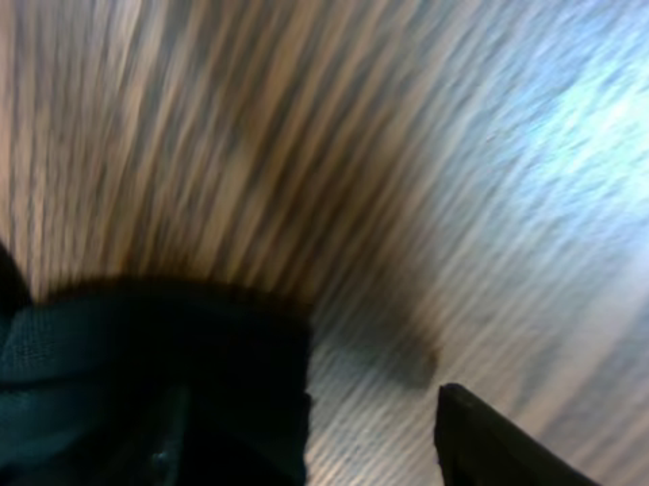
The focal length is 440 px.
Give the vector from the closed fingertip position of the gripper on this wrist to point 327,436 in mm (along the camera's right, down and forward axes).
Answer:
(4, 18, 22)

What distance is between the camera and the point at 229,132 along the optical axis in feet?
0.236

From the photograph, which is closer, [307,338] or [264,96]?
[264,96]

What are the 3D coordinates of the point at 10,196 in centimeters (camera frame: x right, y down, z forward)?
(-5.8, -0.9, 7.9)

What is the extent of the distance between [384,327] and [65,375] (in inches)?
2.78

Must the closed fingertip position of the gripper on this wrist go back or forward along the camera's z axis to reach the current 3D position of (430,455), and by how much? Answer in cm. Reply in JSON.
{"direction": "forward", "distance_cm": 2.5}

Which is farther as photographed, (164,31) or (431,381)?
(431,381)

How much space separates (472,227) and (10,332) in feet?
0.318

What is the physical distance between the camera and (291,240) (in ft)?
0.273

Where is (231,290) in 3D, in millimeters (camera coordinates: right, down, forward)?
(-19, 10, 90)

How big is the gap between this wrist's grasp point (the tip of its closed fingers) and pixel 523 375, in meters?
0.050

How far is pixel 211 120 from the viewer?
0.233ft

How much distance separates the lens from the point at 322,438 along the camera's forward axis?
0.117 metres

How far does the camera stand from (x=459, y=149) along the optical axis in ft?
0.240

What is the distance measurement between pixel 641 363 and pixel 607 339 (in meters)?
0.013

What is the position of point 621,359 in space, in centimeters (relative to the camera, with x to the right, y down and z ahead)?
(6.6, 2.6, 9.9)

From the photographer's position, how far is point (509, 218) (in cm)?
8.0

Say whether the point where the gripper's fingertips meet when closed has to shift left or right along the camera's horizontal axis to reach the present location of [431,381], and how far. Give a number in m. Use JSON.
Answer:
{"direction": "right", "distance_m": 0.028}

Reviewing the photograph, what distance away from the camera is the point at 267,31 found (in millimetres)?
64

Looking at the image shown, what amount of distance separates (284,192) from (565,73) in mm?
48

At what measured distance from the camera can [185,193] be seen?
0.078 m

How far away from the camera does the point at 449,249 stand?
84 mm
